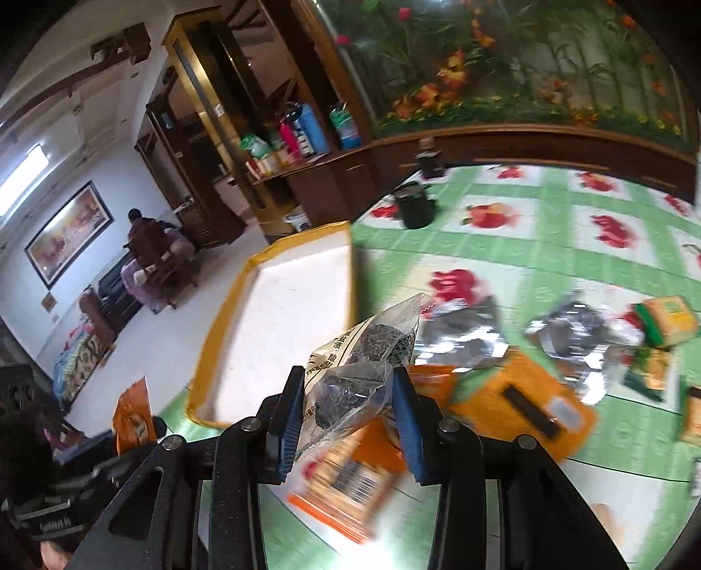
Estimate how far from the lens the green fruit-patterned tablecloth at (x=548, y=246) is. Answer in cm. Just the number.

26.2

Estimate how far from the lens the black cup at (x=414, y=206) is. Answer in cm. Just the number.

37.9

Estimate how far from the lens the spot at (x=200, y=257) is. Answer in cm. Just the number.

367.0

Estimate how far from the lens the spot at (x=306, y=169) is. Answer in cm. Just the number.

145.0

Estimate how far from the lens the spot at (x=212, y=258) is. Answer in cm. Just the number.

332.5

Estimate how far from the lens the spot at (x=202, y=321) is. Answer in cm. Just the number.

219.3

